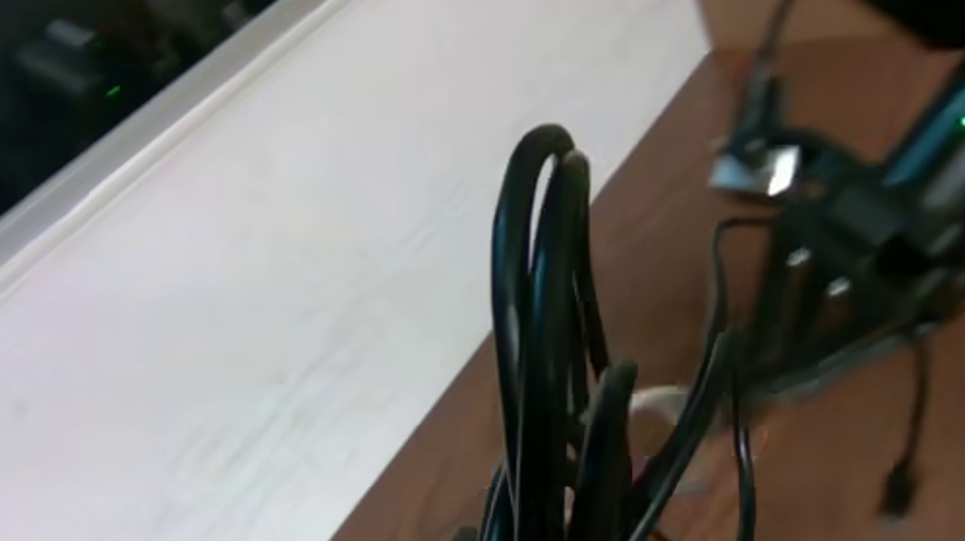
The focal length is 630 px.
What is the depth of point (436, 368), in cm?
68.5
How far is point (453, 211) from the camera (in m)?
0.662
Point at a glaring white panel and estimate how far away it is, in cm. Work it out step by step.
Location: (252, 381)
Edge pixels: (69, 164), (413, 430)
Size in pixels = √((413 − 69)² + (430 − 164)²) = 435 px
Physical size ≈ 37.8 cm
Depth = focal length × physical size ÷ size in pixels = 630 × 37.8 ÷ 435 = 54.7 cm
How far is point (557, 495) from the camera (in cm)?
7.9
